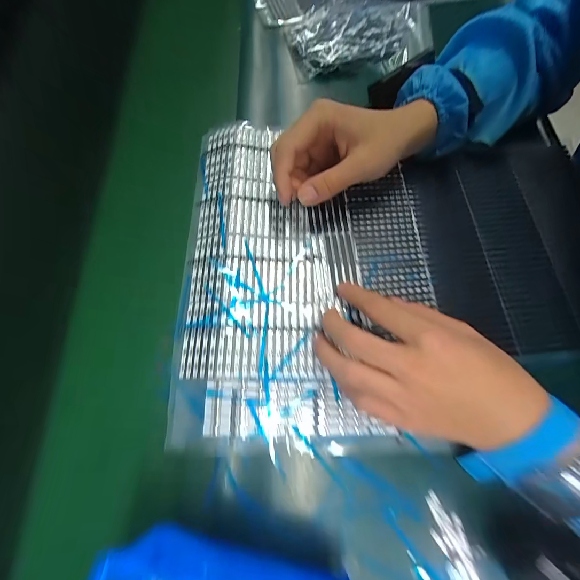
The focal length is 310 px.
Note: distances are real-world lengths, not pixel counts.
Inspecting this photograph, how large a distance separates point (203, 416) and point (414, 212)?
263mm

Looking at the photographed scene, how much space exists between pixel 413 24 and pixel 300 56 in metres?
0.166

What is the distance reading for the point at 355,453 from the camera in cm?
23.0

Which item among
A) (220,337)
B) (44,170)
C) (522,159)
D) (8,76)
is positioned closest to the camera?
(220,337)

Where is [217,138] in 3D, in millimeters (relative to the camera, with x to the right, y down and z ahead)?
(-77, -160, 324)

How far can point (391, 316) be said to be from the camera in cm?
22.2

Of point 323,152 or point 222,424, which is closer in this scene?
point 222,424

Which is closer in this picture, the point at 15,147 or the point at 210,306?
the point at 210,306

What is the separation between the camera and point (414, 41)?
1.290ft

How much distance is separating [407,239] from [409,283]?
45mm

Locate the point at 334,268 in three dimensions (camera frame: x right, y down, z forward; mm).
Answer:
(40, -20, 280)

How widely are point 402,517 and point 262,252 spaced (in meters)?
0.232

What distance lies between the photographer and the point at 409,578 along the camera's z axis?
0.682 feet

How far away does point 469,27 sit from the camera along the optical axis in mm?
311

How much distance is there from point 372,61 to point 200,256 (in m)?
0.315

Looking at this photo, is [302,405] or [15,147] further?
[15,147]

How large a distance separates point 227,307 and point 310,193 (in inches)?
4.70

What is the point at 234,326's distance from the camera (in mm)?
254

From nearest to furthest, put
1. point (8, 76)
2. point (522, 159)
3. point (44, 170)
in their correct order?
1. point (522, 159)
2. point (8, 76)
3. point (44, 170)

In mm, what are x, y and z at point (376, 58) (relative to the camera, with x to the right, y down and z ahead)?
(104, -277, 368)

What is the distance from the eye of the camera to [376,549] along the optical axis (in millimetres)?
212

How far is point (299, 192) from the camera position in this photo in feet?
0.863

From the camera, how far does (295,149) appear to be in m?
0.254
